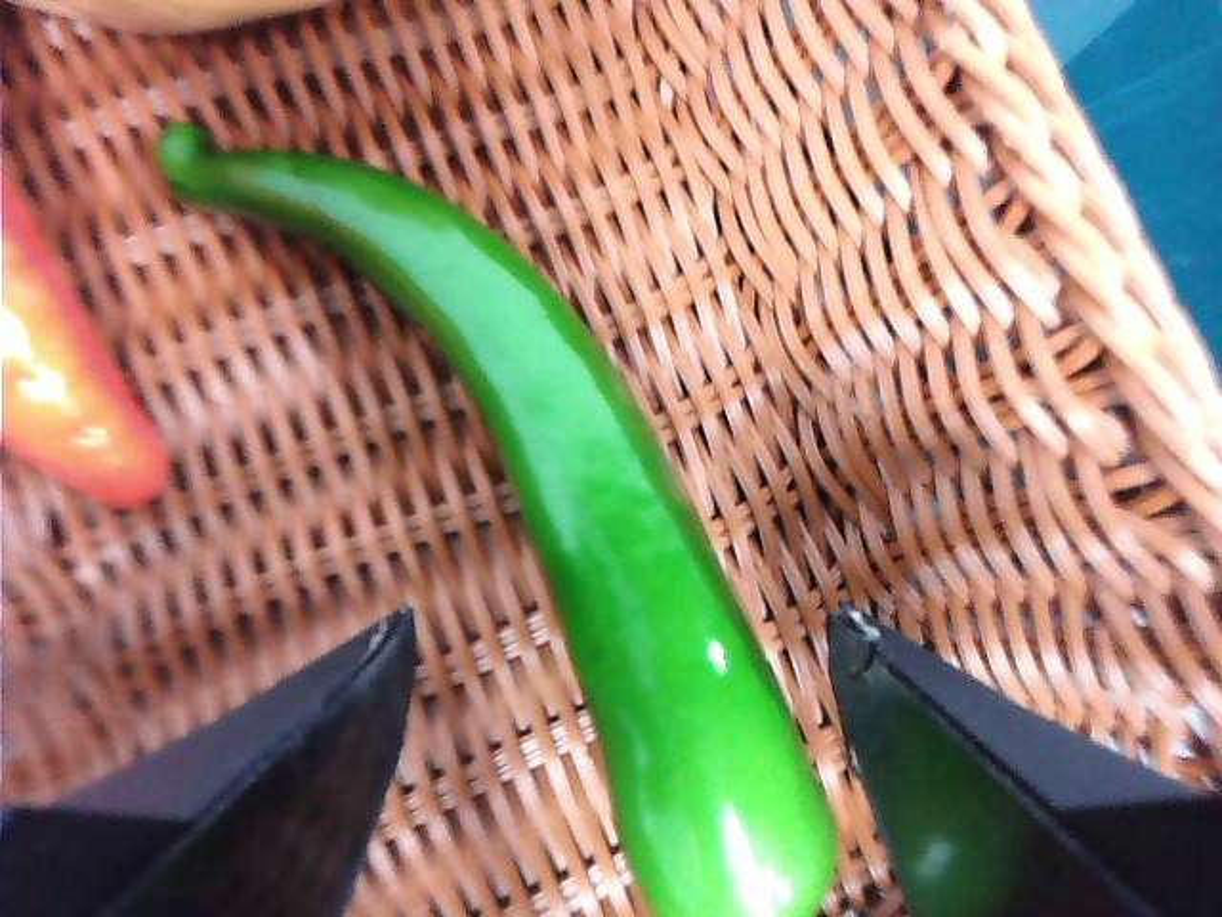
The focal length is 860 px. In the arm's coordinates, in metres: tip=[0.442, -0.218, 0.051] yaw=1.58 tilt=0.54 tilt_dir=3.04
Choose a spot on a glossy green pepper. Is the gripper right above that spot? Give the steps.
Glossy green pepper: pixel (590, 516)
Where the gripper would land: (624, 635)
Offset right in the image ~ -0.005 m
Offset up in the image ~ 0.017 m
Image right, in the arm's axes = (cos(yaw), sin(yaw)) = (cos(1.58), sin(1.58)) = (-0.009, 1.000)
Image up, in the arm's axes = (-sin(yaw), cos(yaw)) = (-1.000, -0.009)
Move = offset right * image right + offset up * image up = -0.005 * (-0.009, 1.000) + 0.017 * (-1.000, -0.009) = (-0.017, -0.005) m
Target = tip + move = (0.442, -0.218) + (-0.017, -0.005) = (0.425, -0.223) m
Distance to move = sqrt((-0.017)**2 + (-0.005)**2) = 0.018 m
Lined up (within 0.02 m)? 0.018 < 0.02, so yes
